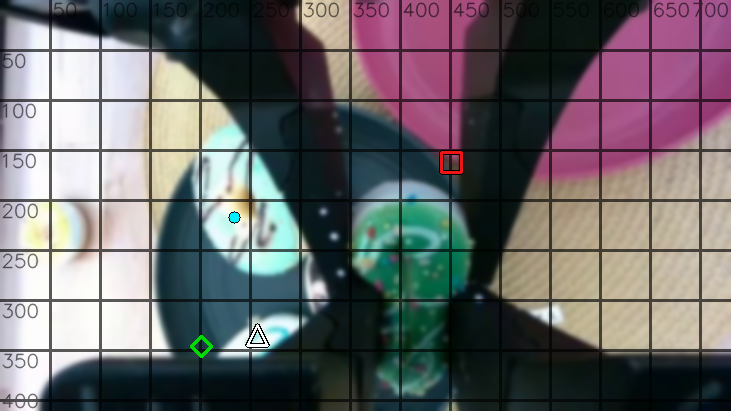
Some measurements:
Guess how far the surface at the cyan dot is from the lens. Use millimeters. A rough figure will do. 200 mm.
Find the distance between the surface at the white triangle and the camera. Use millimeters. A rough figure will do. 200 mm.
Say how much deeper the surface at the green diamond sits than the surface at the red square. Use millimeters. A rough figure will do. 31 mm.
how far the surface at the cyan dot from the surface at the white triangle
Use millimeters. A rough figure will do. 65 mm.
